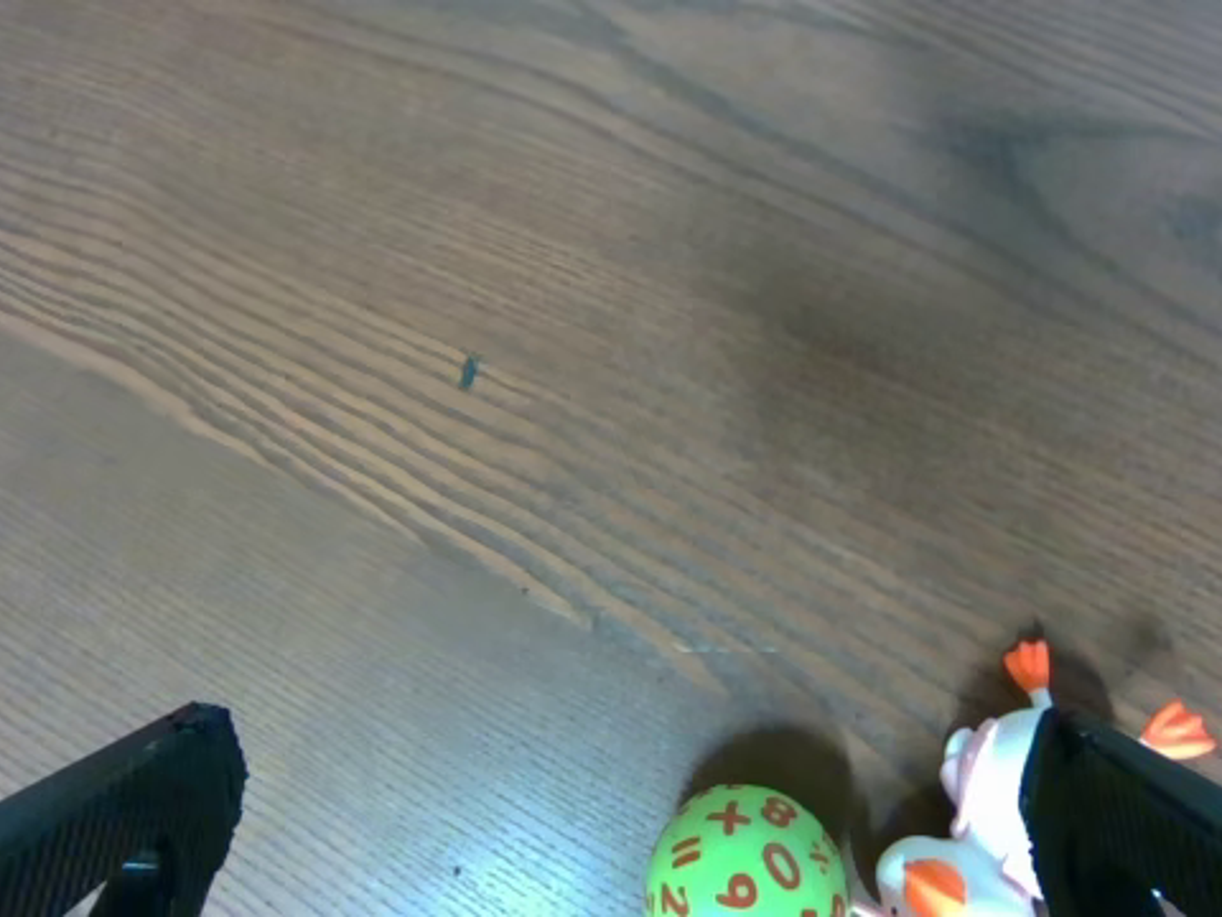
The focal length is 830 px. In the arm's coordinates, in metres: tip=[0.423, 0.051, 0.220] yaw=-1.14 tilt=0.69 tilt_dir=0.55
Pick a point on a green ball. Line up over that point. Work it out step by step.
Green ball: pixel (752, 862)
Spot straight below the gripper: (671, 683)
Error right in the picture ~ 0.026 m
Error up in the picture ~ -0.051 m
Picture right, in the arm's axes = (cos(yaw), sin(yaw)) = (cos(-1.14), sin(-1.14)) = (0.418, -0.909)
Picture up, in the arm's axes = (-sin(yaw), cos(yaw)) = (0.909, 0.418)
Move = error right * picture right + error up * picture up = 0.026 * (0.418, -0.909) + (-0.051) * (0.909, 0.418) = (-0.035, -0.045) m
New position = tip + move = (0.423, 0.051) + (-0.035, -0.045) = (0.388, 0.006) m
Length of the move = sqrt((-0.035)**2 + (-0.045)**2) = 0.057 m
Lined up to begin with (within 0.02 m)? 0.057 >= 0.02, so no
